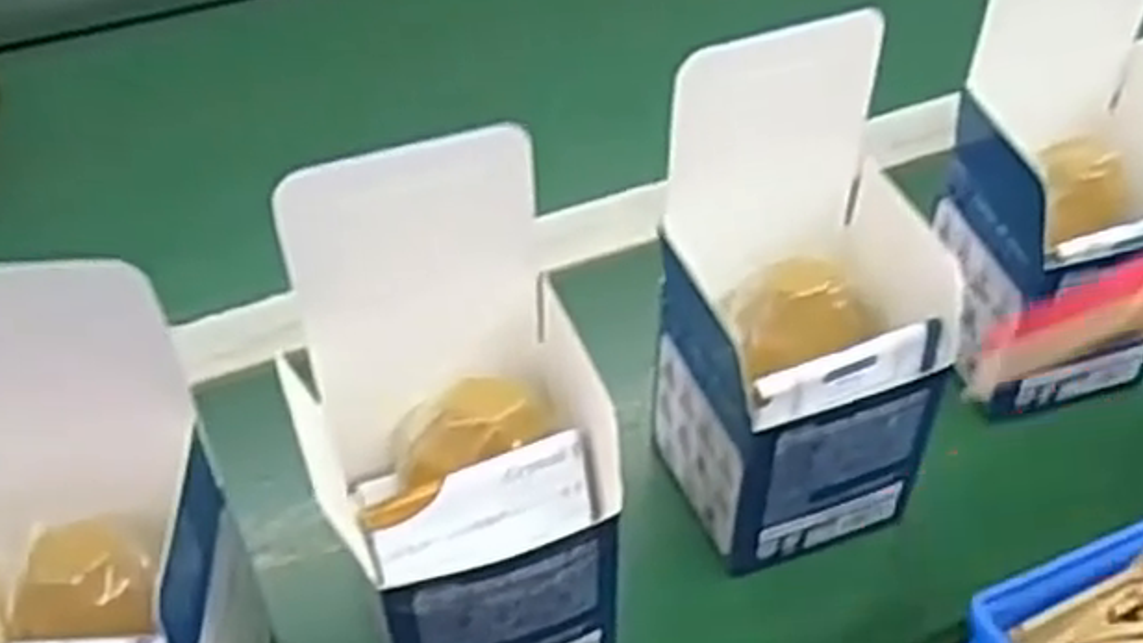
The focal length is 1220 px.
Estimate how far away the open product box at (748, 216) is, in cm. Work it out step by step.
Opposite edges: (826, 17), (794, 555)
True span ≈ 19.7 cm
Span in pixels = sqrt((826 - 794)^2 + (555 - 17)^2) = 539 px
Depth = focal length * true span / span in pixels = 1220 * 19.7 / 539 = 44.6 cm
